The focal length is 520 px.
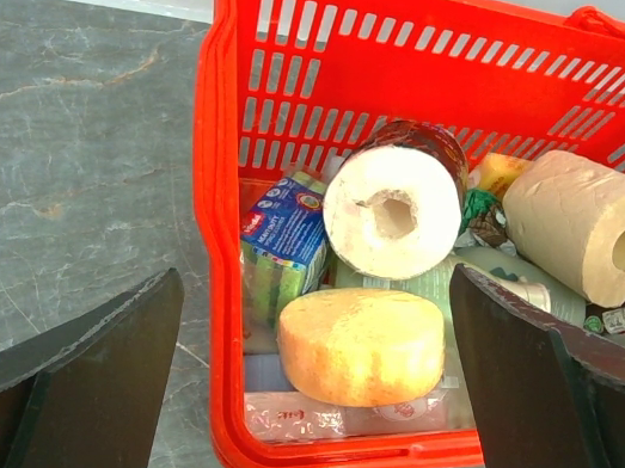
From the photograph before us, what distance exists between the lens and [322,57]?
40.2 cm

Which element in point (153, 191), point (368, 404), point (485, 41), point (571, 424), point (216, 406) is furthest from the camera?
point (153, 191)

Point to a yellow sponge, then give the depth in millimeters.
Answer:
(360, 345), 299 millimeters

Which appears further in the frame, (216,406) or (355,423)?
(355,423)

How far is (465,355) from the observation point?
13.5 cm

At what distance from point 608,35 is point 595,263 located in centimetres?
18.9

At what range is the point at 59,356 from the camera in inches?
3.40

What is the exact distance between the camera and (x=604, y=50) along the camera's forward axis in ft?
1.393

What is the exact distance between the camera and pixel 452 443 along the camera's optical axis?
0.692ft

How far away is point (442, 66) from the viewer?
0.423 metres

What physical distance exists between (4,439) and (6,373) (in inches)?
0.56

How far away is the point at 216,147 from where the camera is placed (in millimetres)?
242

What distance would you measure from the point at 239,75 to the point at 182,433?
0.927ft

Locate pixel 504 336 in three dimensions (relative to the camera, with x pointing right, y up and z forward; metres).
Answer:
(0.040, -0.021, 0.107)

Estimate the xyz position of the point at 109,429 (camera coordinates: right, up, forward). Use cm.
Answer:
(-3.8, -3.7, 9.9)

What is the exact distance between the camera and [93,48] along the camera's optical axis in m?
0.545

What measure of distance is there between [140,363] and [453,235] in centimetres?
27.6

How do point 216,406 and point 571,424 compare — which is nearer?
point 571,424
